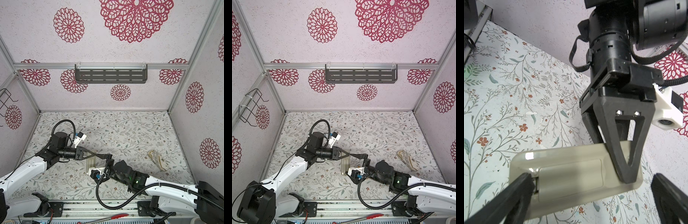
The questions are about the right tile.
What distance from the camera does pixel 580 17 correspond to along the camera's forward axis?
21.10 inches

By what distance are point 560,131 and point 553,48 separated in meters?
0.429

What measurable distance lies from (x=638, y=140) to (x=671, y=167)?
598mm

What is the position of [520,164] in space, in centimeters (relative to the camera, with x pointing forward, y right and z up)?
(10.5, -4.2, -3.8)

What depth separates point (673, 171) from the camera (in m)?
0.528

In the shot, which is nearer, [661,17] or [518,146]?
[661,17]

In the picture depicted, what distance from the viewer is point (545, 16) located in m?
0.523

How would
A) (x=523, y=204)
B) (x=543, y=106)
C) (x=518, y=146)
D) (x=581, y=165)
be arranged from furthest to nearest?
1. (x=543, y=106)
2. (x=518, y=146)
3. (x=581, y=165)
4. (x=523, y=204)

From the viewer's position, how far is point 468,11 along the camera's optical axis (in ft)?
0.743

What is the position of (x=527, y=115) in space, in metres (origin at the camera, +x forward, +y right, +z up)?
(0.342, -0.121, -0.007)

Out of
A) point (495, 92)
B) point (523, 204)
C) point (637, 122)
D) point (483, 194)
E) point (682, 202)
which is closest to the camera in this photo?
point (682, 202)

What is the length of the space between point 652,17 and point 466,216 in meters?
0.348

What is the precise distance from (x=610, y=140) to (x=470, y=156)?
0.799 feet

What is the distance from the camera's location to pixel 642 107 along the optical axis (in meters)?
0.134

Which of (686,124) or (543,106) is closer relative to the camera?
(543,106)

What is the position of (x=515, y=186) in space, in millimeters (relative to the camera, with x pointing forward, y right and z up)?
(84, -36, -43)

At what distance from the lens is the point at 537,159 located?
0.355 ft

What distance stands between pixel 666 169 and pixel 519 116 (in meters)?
0.660

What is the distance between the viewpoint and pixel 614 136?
0.399 feet

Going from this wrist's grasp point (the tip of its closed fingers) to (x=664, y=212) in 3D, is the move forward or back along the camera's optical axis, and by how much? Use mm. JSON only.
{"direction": "back", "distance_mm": 20}

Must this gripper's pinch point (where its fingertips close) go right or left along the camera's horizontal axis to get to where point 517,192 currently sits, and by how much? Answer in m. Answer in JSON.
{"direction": "left", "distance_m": 0.047}

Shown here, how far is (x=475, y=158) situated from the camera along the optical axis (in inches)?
9.47

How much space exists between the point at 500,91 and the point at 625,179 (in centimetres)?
33.4

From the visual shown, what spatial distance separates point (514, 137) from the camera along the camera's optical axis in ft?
0.967

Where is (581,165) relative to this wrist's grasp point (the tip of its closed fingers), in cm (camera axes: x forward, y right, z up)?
(2.0, -0.7, 0.3)

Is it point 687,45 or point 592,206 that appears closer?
point 592,206

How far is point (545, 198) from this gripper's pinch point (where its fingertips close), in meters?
0.039
